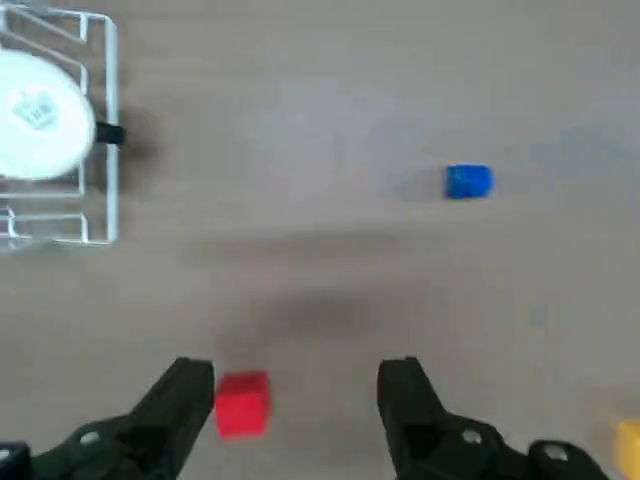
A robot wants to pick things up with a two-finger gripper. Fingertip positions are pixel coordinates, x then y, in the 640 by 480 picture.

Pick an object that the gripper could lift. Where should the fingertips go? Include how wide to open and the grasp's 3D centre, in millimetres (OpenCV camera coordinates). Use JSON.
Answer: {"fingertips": [[435, 194], [493, 169]], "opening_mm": 66, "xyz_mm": [149, -66, 406]}

